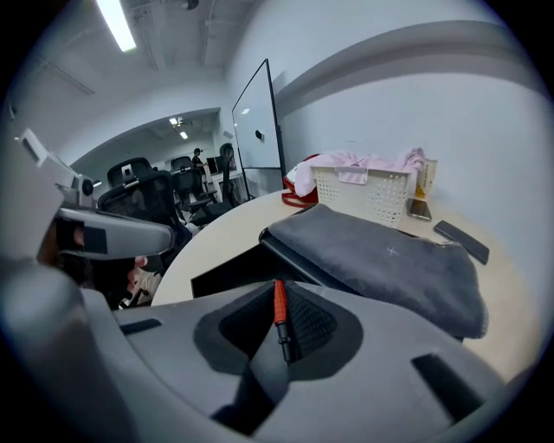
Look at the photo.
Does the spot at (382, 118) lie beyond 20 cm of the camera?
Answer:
yes
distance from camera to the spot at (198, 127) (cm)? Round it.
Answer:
I'd estimate 370 cm.
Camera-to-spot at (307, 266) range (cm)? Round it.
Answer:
13 cm.
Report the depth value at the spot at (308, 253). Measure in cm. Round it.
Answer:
It's roughly 13 cm from the lens.
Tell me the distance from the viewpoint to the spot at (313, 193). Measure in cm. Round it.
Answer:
The spot at (313, 193) sits about 41 cm away.
